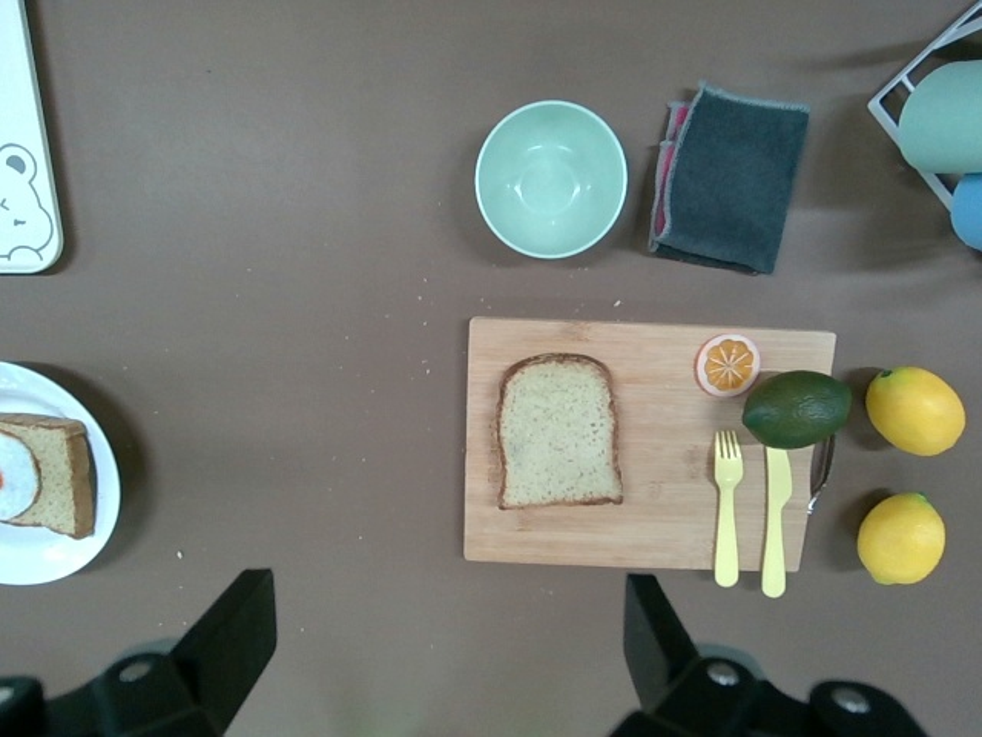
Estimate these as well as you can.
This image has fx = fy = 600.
Give me the side offset to the yellow fork at (728, 467), measured from the fingertips. (in m) Digits only. Count right as positive.
0.228
Measure the sideways offset of the orange slice at (728, 361) from the jaws. (in m) Digits only. Positive means right.
0.222
How far forward, along the gripper's axis, is the orange slice at (728, 361) from the tips of the jaws, in m? Digits only.
0.368
What advance is still needed to bring the fingertips level with the yellow fork at (728, 467), in m? Digits only.
0.371
